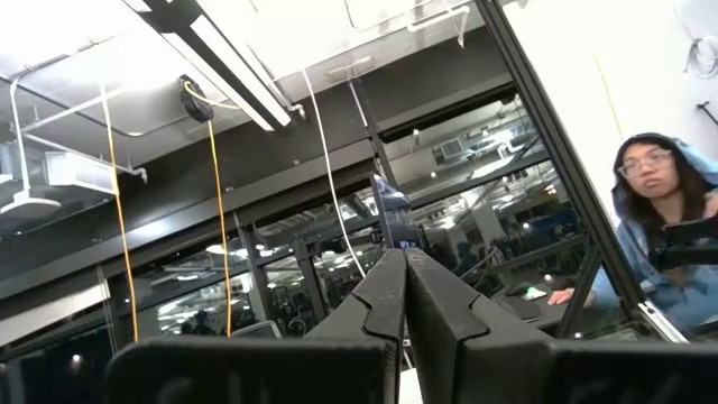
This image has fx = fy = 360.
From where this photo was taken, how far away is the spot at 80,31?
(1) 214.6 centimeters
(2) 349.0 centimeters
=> 1
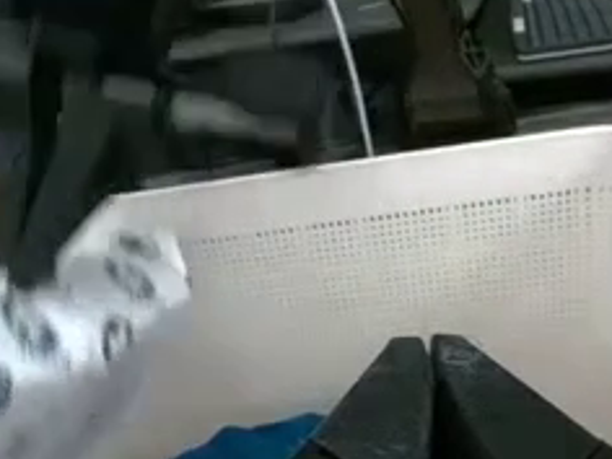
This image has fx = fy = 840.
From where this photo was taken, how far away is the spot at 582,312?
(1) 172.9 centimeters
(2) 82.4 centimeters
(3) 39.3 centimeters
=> 3
